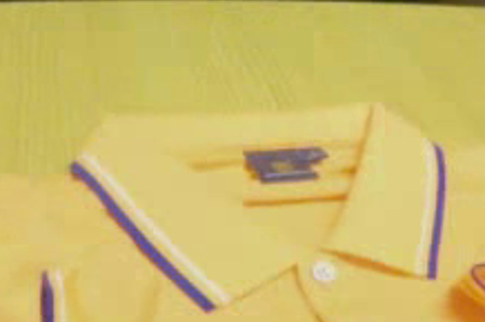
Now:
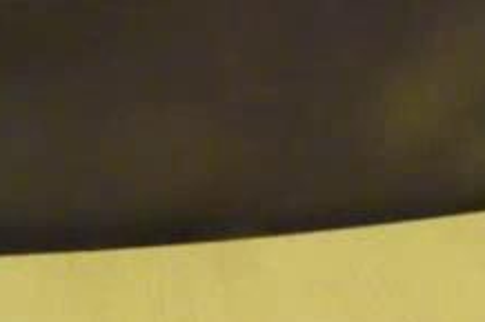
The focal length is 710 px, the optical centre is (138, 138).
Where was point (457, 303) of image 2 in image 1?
[298, 69]
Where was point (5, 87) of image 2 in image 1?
out of view
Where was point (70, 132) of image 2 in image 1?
out of view
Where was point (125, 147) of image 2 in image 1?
out of view
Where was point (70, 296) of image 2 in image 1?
out of view
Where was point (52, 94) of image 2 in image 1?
out of view
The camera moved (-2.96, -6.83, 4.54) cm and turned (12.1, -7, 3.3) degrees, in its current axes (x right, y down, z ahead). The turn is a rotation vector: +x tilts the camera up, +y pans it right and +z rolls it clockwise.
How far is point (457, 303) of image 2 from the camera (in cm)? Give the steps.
Match in image 1: (298, 69)
Lens distortion: too large to triangulate
Estimated depth ~ 34.3 cm
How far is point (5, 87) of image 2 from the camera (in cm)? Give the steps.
Match in image 1: out of view, so can't triangulate
Estimated depth ~ 40.9 cm
